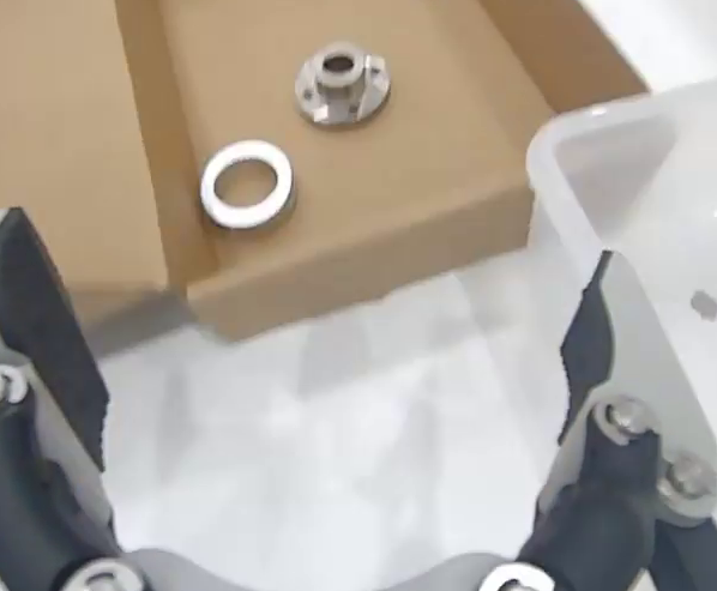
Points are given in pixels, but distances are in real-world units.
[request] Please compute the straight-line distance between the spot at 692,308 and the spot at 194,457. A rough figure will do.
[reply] Around 236 mm.
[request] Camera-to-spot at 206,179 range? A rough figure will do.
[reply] It's about 311 mm away.
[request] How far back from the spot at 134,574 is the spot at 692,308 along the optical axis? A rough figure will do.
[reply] 213 mm farther.
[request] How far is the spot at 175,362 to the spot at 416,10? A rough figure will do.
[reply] It comes to 262 mm.
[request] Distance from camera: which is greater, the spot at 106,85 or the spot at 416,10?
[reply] Probably the spot at 416,10.
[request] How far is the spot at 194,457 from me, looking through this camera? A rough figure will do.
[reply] Roughly 265 mm from the viewpoint.
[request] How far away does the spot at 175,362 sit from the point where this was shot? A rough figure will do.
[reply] 280 mm, roughly.
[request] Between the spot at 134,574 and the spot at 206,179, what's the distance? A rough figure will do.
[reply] Approximately 272 mm.
